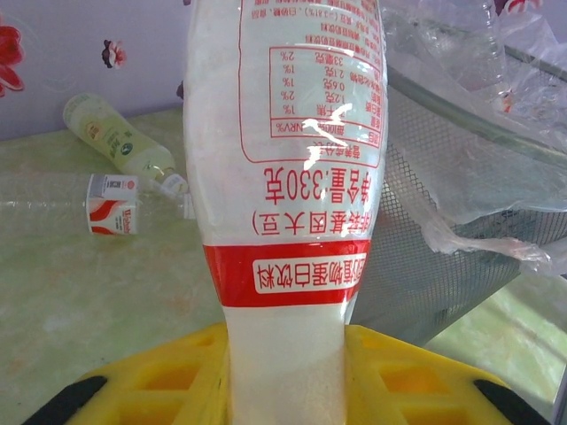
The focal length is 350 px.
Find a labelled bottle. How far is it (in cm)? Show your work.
Position in the image: (89, 115)
Opposite edges: (114, 163), (138, 132)
Apparent size = sqrt((138 - 114)^2 + (163 - 132)^2) = 39 px
Actual size ≈ 5.3 cm
Depth = focal length * actual size / apparent size = 350 * 5.3 / 39 = 47.6 cm
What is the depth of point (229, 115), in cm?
7.7
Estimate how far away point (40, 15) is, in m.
0.445
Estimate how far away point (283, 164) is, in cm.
7.5
